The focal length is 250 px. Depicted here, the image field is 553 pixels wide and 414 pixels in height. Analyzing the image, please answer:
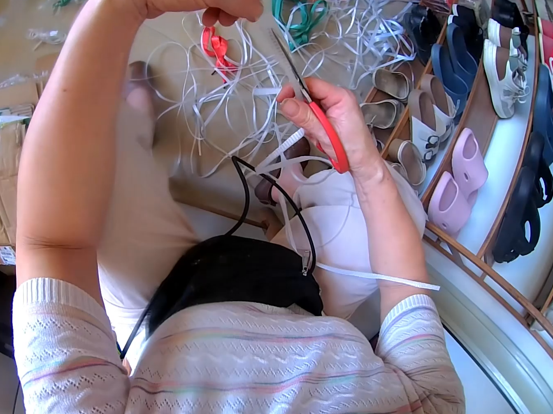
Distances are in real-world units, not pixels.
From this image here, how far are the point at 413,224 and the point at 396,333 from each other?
0.440ft

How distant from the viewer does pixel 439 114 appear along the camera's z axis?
0.558 meters

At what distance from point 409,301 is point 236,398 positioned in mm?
231

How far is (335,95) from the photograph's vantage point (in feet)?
0.741

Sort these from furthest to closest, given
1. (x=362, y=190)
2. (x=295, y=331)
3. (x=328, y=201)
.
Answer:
(x=328, y=201), (x=362, y=190), (x=295, y=331)

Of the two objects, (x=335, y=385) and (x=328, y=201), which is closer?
(x=335, y=385)

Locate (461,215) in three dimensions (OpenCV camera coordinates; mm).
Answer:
(432, 24, 473)

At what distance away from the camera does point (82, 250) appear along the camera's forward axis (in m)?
0.160

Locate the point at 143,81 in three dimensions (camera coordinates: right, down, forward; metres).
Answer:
(-0.307, -0.302, 0.486)

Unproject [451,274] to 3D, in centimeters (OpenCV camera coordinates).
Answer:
(45.9, 17.3, 52.2)

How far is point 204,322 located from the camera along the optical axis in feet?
0.662

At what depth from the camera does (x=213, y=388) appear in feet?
0.467

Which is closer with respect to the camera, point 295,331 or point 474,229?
point 295,331

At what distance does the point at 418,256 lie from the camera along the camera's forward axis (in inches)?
11.74

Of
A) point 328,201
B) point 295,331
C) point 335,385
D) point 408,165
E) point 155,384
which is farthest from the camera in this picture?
point 408,165

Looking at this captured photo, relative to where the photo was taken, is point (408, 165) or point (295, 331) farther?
point (408, 165)

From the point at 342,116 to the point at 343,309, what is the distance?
1.009 feet

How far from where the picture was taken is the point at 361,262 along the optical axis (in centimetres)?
37.6

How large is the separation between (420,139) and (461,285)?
15.66 inches

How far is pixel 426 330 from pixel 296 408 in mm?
171

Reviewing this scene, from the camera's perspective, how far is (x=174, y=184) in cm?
66.4

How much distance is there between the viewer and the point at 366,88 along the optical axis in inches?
29.48

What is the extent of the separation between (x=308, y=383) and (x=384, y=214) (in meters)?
0.195
